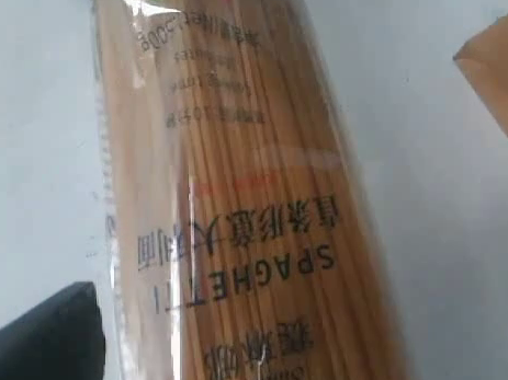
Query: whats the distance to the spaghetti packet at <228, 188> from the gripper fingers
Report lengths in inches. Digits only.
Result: 2.2
